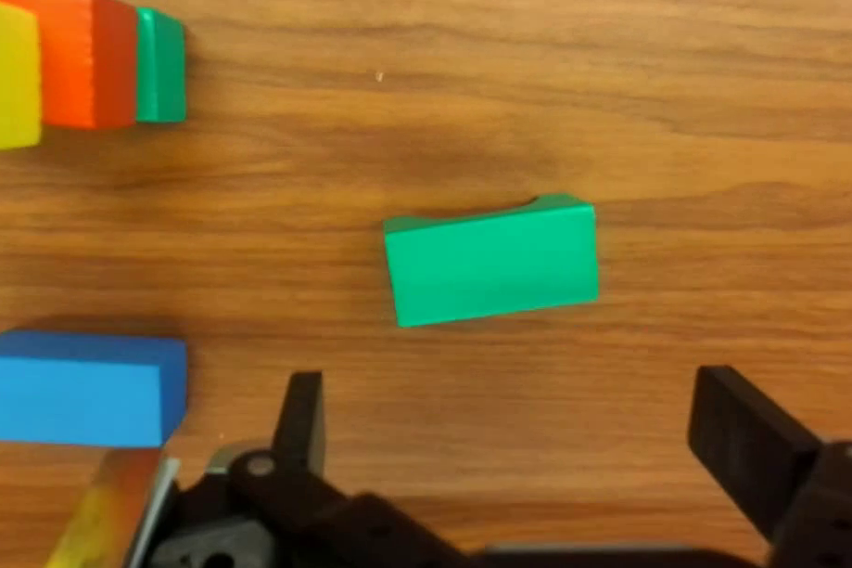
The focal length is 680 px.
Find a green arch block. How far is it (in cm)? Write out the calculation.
Location: (496, 268)
Edges: (390, 273), (596, 245)
Size in the image = sqrt((596 - 390)^2 + (273 - 245)^2) = 208 px
Actual size ≈ 6.1 cm
Distance = focal length * actual size / size in the image = 680 * 6.1 / 208 = 19.9 cm
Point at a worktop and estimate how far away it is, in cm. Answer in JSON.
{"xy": [777, 290], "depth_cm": 24.1}
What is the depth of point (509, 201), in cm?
23.1
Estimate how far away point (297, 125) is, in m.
0.22
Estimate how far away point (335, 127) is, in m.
0.22
